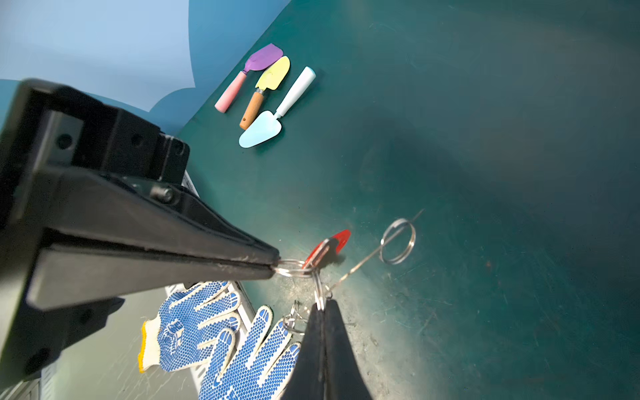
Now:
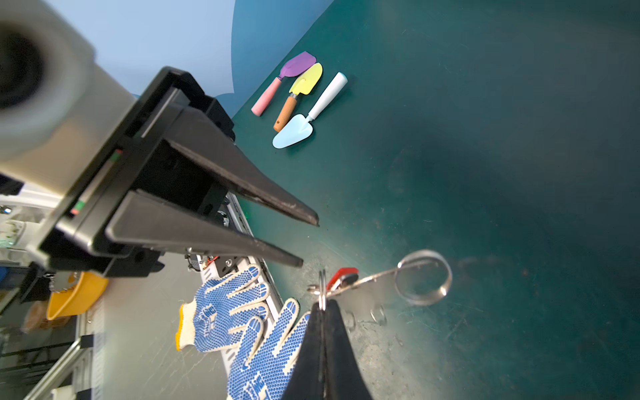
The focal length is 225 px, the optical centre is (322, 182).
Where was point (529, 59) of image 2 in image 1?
[489, 56]
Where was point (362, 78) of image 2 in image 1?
[331, 73]
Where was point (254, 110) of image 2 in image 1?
[218, 106]
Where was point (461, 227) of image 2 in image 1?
[429, 223]
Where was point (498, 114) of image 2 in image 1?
[462, 110]
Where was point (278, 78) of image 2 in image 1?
[243, 72]
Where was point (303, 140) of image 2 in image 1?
[271, 138]
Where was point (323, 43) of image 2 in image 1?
[290, 36]
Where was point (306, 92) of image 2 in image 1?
[273, 87]
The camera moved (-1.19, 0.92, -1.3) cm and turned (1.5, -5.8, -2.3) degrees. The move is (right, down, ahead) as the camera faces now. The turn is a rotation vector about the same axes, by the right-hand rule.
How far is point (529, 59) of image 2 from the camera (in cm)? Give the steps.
In image 1: (489, 56)
Lens distortion: small, but non-square pixels can throw off triangulation
Depth by eye ≈ 32.8 cm
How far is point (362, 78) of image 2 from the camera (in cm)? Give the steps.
In image 1: (331, 73)
Lens distortion: small, but non-square pixels can throw off triangulation
Depth by eye ≈ 46.9 cm
